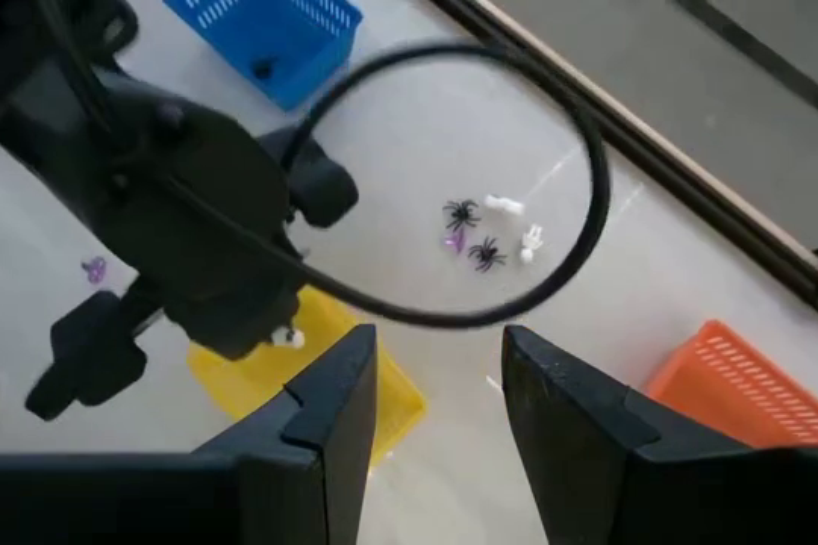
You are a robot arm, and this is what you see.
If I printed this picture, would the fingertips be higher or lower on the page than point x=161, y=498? higher
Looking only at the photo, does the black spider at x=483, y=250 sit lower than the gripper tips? no
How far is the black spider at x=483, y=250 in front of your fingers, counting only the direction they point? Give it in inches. 12.8
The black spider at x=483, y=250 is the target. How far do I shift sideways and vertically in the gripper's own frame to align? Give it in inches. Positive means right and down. (2.3, 3.3)
